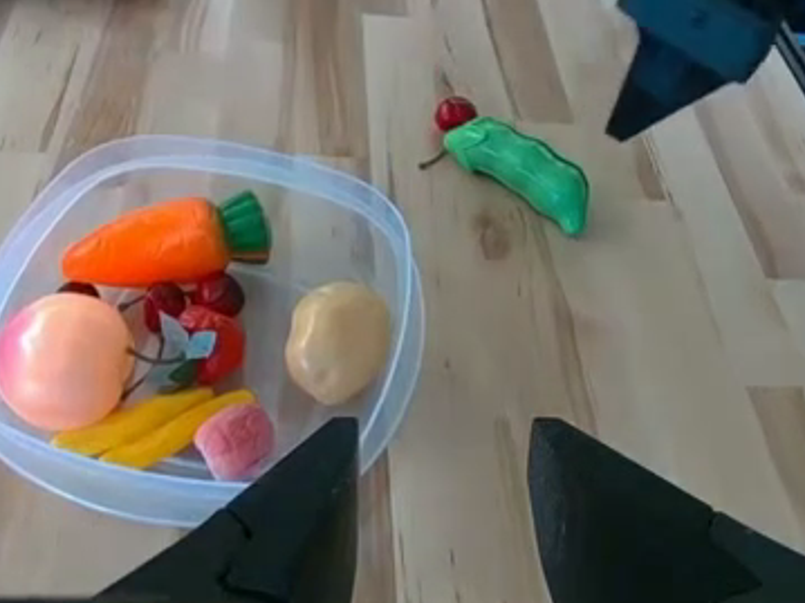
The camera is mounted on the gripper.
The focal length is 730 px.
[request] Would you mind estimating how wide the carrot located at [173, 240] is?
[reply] Probably around 3.5 cm.
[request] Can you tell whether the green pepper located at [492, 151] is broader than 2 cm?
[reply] yes
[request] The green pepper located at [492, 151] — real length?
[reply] Somewhere around 8.8 cm.
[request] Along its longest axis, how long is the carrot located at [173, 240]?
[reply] 8.9 cm end to end.
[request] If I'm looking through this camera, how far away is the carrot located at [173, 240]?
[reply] 31.8 cm, roughly.
